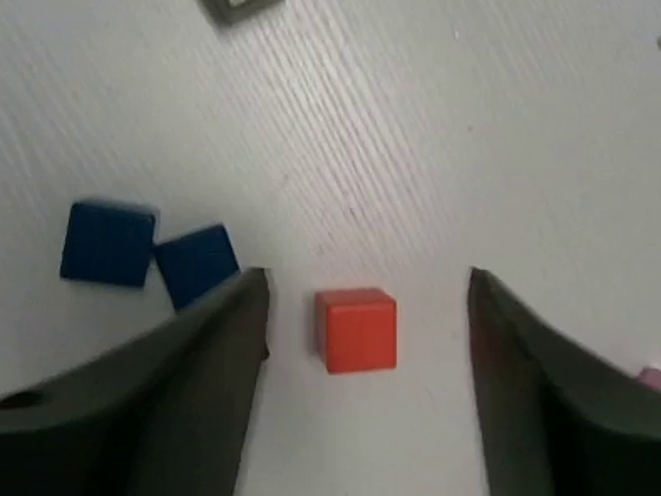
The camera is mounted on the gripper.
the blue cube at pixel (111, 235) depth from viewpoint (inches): 10
